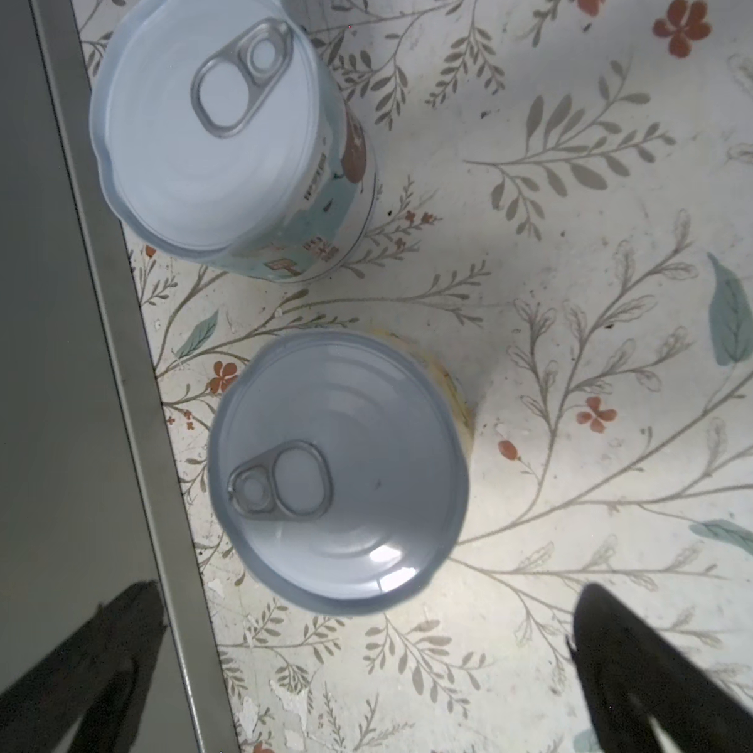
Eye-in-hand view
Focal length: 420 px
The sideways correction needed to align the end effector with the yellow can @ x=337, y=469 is 0.7 cm left.
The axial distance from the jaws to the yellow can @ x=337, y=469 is 3.1 cm.
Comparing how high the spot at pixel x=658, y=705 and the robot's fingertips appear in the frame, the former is lower.
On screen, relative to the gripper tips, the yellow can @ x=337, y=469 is higher.
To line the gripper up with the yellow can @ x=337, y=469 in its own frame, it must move 1.1 cm up.
